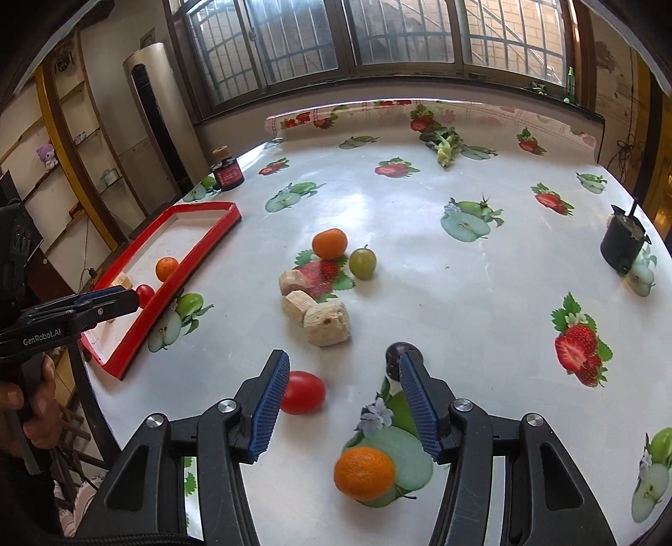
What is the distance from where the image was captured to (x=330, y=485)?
131 mm

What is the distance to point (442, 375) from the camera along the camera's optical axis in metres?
0.17

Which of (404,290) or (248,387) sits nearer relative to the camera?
(248,387)

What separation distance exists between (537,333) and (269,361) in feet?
0.67

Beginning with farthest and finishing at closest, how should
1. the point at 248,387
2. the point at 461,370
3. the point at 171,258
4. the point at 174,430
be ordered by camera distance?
the point at 171,258 → the point at 461,370 → the point at 248,387 → the point at 174,430

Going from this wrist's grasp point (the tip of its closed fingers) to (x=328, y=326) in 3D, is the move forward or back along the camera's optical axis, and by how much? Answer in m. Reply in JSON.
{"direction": "forward", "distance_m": 0.050}

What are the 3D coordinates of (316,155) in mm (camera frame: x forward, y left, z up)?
(499, 56, 286)

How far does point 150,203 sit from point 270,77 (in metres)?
1.38

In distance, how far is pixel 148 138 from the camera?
4.596ft

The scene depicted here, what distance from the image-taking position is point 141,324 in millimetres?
227

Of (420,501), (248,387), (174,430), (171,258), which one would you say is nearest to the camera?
(174,430)

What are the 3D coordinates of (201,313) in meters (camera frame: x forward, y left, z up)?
(0.250, 0.153, -0.027)

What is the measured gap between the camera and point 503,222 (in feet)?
0.86

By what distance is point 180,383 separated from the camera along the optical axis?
7.76 inches

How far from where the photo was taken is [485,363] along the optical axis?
16.5 centimetres

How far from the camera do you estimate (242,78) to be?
1402 mm

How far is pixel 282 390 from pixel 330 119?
0.67m

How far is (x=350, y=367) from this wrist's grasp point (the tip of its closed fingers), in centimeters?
6.2

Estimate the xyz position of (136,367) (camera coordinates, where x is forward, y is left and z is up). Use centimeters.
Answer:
(21.6, 23.5, -8.9)

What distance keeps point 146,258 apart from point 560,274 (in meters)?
0.59

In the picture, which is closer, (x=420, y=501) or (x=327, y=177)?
(x=420, y=501)

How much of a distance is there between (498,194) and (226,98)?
2.28 meters

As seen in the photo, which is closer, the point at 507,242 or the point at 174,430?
the point at 174,430

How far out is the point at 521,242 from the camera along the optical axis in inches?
9.28

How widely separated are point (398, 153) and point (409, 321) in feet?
1.23

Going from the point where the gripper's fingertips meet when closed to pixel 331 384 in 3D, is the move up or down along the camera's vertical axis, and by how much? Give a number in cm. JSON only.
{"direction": "down", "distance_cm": 3.3}

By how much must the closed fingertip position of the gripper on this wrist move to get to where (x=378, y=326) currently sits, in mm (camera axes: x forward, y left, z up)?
(76, -28, 7)
